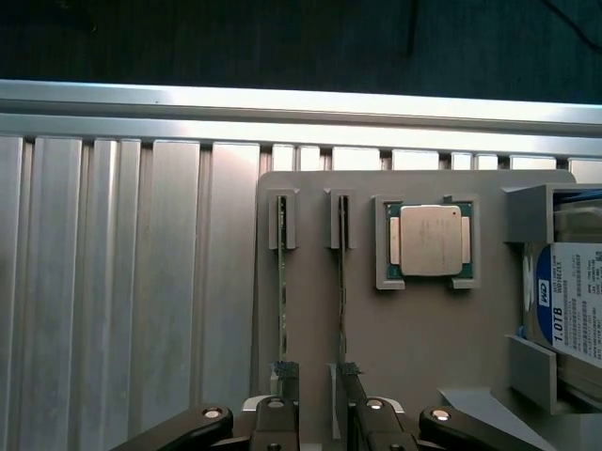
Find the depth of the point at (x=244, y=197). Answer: 24.5 centimetres
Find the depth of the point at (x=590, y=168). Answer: 24.8 centimetres
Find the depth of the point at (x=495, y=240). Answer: 23.9 centimetres
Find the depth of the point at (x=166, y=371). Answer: 24.2 centimetres
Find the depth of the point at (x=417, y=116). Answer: 24.8 centimetres
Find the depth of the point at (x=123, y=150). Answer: 24.6 centimetres
